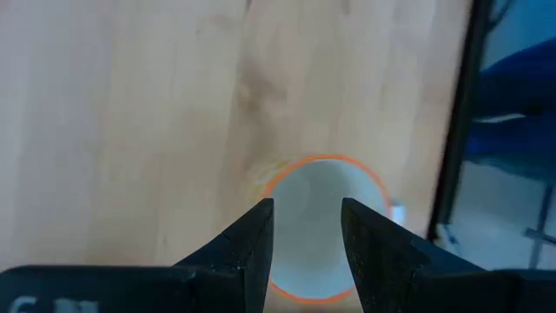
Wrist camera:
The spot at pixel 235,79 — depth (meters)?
0.239 meters.
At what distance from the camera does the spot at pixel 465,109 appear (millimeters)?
318 millimeters.
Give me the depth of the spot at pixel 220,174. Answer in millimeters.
243 millimeters.
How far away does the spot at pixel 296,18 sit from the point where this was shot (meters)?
0.251 meters.
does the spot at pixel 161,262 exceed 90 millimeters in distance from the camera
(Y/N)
Y.
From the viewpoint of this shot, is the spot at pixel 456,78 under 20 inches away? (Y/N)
Y.
